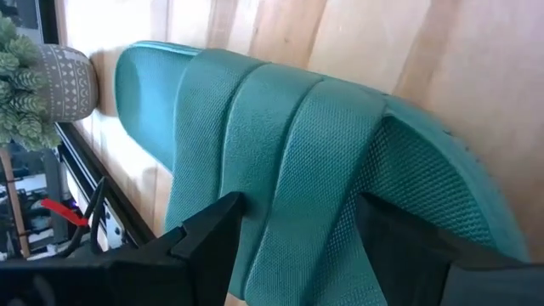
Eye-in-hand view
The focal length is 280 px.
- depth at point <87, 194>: 0.416 m
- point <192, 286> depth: 0.060 m
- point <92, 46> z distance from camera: 0.340 m
